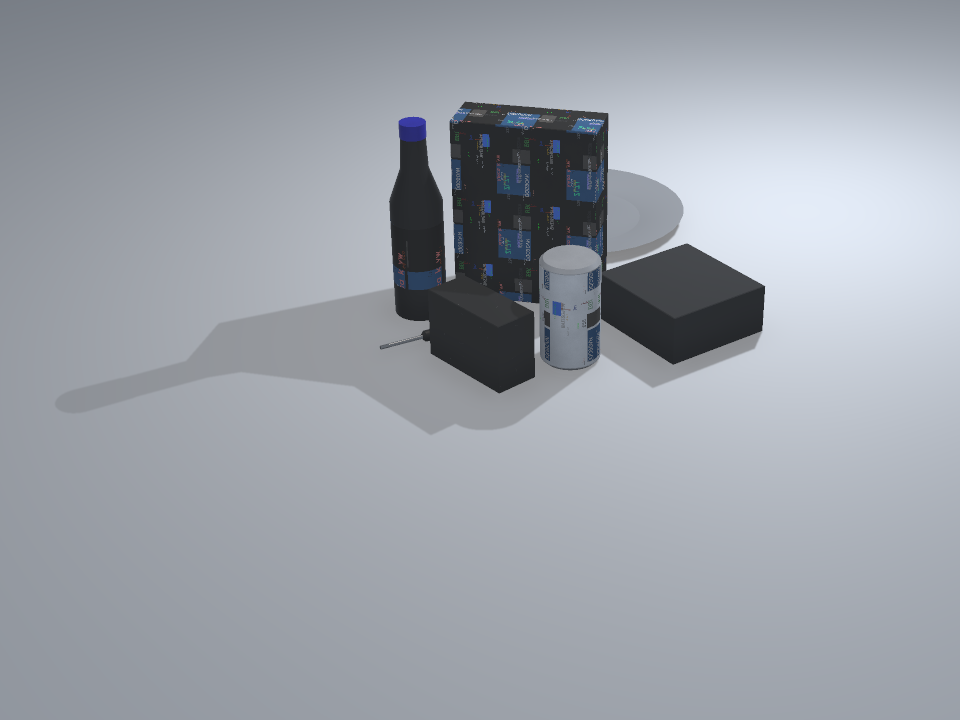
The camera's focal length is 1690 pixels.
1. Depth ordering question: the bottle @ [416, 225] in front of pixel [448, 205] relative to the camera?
yes
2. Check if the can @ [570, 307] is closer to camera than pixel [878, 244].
yes
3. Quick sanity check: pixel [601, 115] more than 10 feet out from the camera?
no
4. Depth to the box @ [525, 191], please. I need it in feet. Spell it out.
six feet
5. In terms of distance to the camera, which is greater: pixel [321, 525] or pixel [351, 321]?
pixel [351, 321]
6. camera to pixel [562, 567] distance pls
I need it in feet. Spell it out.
five feet
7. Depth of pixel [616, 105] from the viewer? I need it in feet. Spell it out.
eight feet
